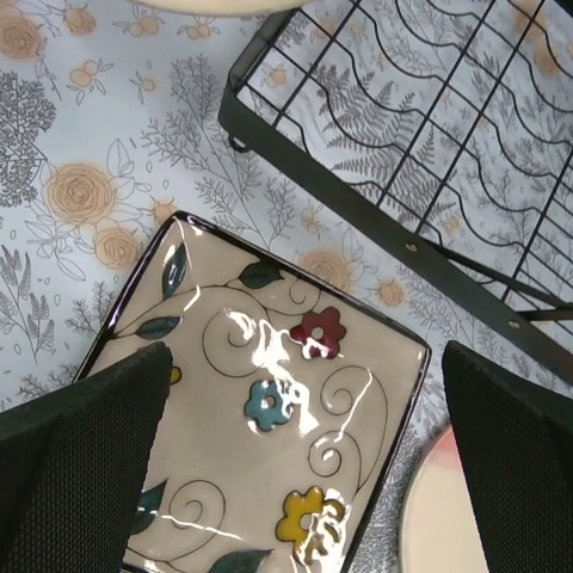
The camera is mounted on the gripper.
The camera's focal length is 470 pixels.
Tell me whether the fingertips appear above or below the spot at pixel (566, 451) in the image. Above
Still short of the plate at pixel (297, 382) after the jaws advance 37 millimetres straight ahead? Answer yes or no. Yes
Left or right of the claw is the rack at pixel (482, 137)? Right
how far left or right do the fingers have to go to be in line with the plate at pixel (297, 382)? Left 7 millimetres
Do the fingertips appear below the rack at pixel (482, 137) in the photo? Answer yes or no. Yes
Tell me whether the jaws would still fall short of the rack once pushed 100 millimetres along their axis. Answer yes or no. Yes
